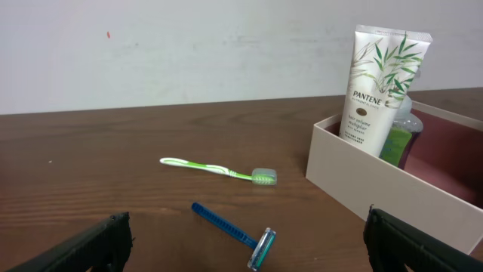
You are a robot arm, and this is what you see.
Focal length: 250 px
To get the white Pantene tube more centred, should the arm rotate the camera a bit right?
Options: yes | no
yes

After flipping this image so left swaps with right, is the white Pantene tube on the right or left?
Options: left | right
left

